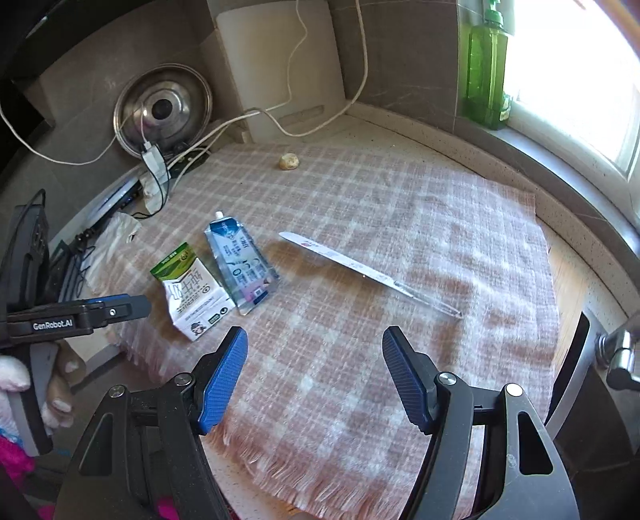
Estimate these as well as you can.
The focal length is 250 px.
What distance separates the surface at (234, 245) from the camera? I need it in inches.
12 inches.

Is the surface at (455, 177) nearer than 30 inches to the camera or not?
yes

Camera distance of the surface at (410, 242)? I need it in inches.
Around 10 inches.

camera to the surface at (427, 317) distance pls
I need it in inches.
I'd say 8 inches.

For the surface at (162, 110) and the surface at (451, 188), how much farther from the camera is the first? I need it in inches.
It's 6 inches farther away.

Depth estimate for the surface at (482, 214), please. I need it in inches.
11 inches or so.

